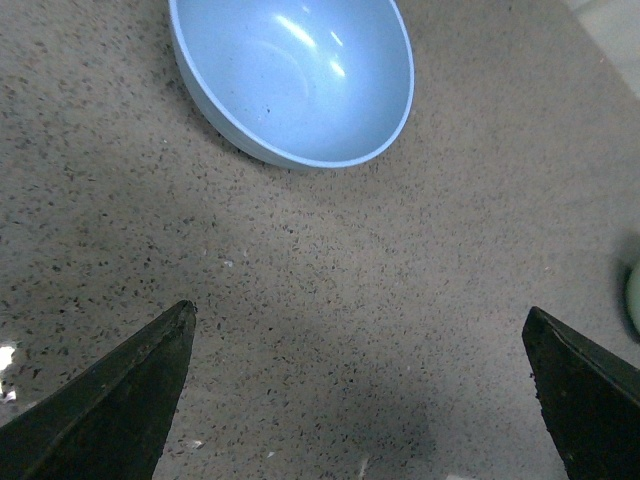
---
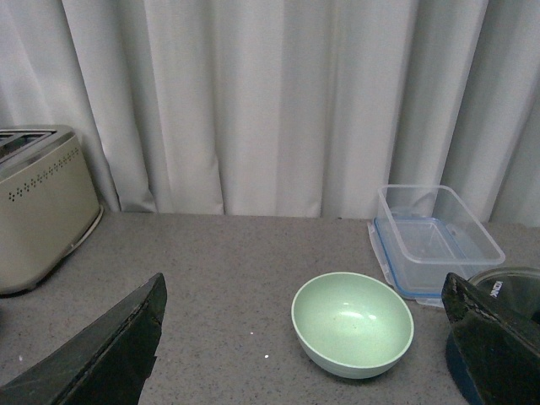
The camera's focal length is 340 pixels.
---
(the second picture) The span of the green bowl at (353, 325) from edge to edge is one hundred thirty-four millimetres.
